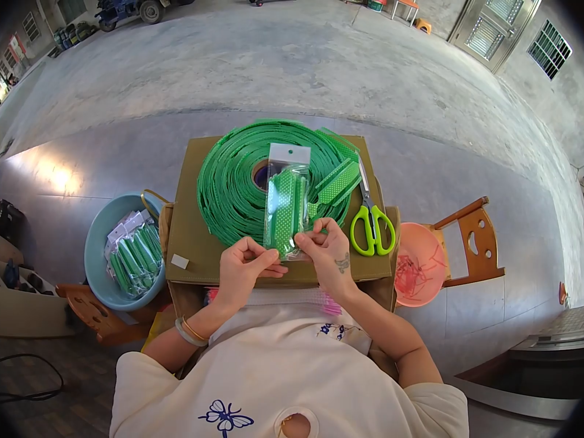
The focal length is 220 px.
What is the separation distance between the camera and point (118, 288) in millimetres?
515

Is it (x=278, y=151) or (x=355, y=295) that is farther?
(x=278, y=151)

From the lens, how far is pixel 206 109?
1154mm

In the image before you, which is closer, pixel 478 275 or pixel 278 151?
pixel 278 151

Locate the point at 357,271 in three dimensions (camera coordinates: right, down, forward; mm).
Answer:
(128, 102, 418)

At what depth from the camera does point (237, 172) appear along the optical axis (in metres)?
0.409

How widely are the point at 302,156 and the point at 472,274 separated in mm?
636

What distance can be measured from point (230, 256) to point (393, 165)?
1.058 m

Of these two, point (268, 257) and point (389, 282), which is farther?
point (389, 282)

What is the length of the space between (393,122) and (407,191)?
0.526 metres

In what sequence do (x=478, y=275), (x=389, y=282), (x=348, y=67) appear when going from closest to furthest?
(x=389, y=282)
(x=478, y=275)
(x=348, y=67)

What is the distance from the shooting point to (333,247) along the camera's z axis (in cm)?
31.7

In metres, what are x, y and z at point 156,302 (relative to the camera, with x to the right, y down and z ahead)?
(-0.388, 0.240, 0.526)

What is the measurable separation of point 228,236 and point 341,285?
199mm

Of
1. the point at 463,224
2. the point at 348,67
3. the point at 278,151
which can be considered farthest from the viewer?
the point at 348,67

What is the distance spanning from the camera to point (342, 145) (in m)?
0.464

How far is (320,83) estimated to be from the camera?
1312 mm

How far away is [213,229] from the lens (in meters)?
0.373

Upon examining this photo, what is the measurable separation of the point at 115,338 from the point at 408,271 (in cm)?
85.4

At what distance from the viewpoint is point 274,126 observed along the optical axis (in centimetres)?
46.2

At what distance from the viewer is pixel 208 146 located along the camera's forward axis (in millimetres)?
494

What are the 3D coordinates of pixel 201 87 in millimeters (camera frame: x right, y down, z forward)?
(-621, -911, 1260)

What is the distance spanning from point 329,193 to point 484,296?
1.175m
